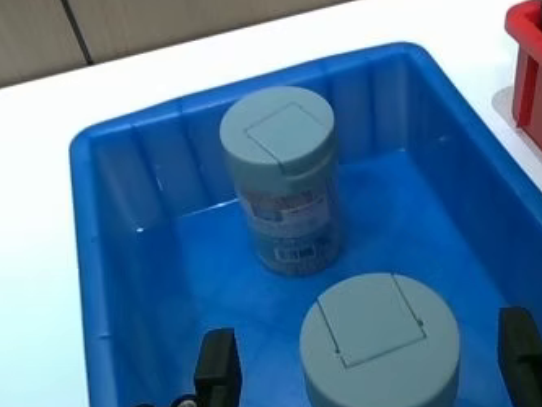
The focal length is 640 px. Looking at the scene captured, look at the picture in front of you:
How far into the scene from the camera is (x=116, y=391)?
0.684 feet

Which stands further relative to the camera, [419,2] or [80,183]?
[419,2]

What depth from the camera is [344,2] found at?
48.3cm

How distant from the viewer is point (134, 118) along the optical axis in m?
0.297

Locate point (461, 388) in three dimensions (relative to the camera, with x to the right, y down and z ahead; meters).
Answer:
(0.076, 0.074, 0.258)

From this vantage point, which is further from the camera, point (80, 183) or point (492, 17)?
point (492, 17)

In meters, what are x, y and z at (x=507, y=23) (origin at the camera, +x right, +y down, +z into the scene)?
(0.125, -0.095, 0.321)

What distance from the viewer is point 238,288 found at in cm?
30.9

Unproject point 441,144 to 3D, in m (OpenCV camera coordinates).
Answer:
(0.081, -0.028, 0.299)

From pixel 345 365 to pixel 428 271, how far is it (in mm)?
123

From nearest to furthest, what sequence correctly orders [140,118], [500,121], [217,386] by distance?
1. [217,386]
2. [140,118]
3. [500,121]

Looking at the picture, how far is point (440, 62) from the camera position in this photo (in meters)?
0.417

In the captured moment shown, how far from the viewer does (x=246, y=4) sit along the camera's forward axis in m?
0.462

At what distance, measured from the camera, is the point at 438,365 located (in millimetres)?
181

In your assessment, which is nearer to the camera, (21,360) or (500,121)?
(21,360)

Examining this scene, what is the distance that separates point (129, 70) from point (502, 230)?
29.4 centimetres

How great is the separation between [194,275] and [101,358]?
10.4 centimetres

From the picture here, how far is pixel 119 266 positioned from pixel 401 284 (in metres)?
0.119

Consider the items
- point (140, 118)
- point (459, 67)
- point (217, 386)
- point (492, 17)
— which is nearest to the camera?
point (217, 386)

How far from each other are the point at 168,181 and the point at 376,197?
0.347 ft

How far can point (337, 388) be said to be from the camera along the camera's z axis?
0.183 meters

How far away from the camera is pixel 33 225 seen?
1.198 ft

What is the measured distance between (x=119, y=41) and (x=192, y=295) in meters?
0.227
